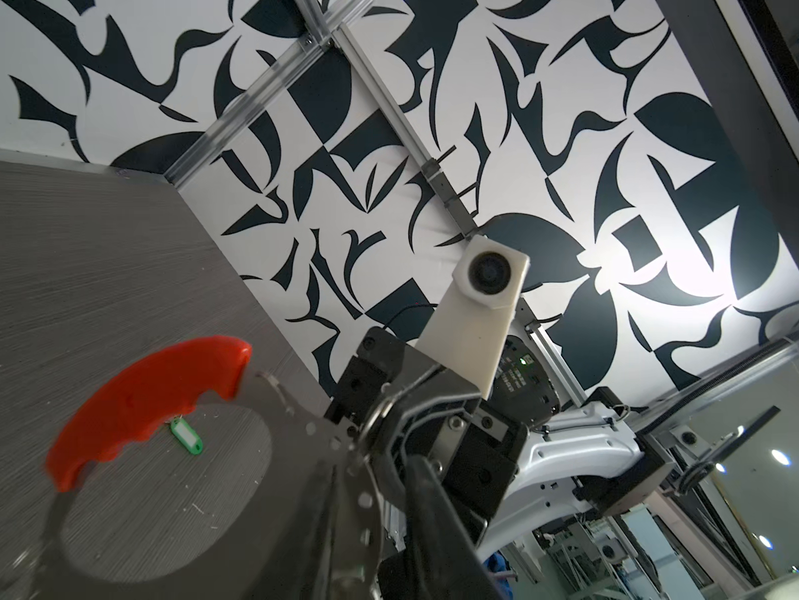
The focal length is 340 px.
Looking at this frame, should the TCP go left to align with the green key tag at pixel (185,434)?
Yes
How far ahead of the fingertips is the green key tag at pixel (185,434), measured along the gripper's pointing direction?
That'd be 22.1 cm.
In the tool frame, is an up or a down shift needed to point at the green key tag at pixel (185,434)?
Shift down.
